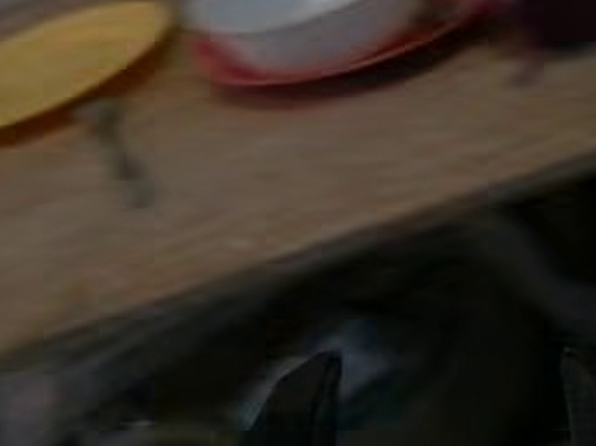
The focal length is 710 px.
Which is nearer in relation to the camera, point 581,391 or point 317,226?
point 581,391

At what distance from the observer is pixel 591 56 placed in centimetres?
35.7

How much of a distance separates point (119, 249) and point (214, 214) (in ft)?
0.161

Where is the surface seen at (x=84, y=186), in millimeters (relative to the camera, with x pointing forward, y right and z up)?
(416, -119, 20)

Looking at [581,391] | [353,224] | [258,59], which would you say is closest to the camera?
[581,391]

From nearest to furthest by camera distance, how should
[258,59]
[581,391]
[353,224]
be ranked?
[581,391] < [353,224] < [258,59]

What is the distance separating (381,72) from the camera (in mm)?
424

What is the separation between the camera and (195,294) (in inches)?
12.30

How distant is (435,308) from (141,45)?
1.402 ft

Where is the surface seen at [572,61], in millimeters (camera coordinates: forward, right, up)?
(359, 142, 84)

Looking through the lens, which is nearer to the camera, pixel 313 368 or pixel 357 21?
pixel 313 368

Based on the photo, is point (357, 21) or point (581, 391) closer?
point (581, 391)

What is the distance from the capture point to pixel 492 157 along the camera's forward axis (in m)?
0.309

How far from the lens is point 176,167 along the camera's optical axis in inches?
15.83

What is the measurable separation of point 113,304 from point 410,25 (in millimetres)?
233

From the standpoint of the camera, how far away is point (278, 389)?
0.301ft

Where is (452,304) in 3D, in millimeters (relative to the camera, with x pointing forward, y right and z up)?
(803, 180, -95)

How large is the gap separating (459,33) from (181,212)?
0.683 feet

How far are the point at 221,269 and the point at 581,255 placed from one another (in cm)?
62.6

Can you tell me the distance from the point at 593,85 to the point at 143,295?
231 millimetres

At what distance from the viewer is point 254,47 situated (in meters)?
0.410

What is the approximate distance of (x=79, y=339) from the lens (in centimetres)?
31.9

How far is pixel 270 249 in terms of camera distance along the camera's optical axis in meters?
0.308
